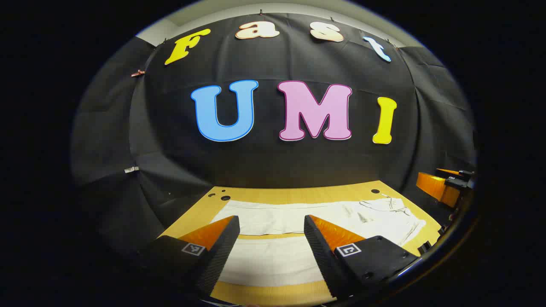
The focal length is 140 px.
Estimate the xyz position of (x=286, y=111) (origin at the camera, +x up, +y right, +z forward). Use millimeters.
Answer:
(225, 57, 568)

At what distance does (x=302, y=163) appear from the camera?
2.226 ft

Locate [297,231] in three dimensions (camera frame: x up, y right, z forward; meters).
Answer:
(-0.310, 0.088, 0.426)

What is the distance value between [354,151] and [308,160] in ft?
0.86

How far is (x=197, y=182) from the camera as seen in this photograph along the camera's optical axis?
0.77 m

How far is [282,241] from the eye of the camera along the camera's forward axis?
1.252 ft

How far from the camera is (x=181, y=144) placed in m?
0.63

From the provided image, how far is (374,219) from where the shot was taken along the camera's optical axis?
0.41 m

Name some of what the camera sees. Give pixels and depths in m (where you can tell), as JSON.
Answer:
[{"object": "wooden table", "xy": [273, 195], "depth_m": 0.713}, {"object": "crumpled waist", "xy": [396, 212]}]

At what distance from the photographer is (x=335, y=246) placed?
77 millimetres

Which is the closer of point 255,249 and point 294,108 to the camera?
point 255,249

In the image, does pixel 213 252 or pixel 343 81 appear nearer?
pixel 213 252

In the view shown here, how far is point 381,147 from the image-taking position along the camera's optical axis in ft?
2.00

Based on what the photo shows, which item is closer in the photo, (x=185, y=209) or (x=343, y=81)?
(x=343, y=81)

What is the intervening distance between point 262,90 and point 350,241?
24.63 inches

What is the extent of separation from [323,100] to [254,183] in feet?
2.01

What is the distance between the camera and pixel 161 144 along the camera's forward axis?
62.2 centimetres

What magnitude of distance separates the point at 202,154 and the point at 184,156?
5.24 inches
